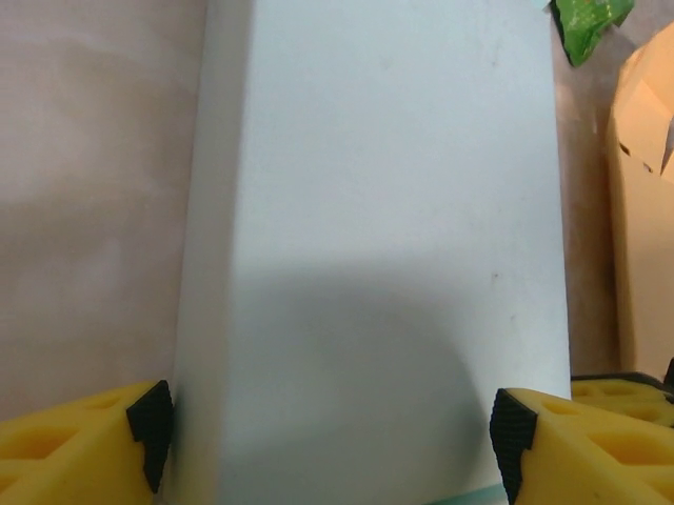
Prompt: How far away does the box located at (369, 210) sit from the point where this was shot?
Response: In this image, the depth of the box located at (369, 210) is roughly 87 mm.

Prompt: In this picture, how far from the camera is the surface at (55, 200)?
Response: The image puts the surface at (55, 200) at a depth of 89 mm.

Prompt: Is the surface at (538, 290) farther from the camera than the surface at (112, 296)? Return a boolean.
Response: True

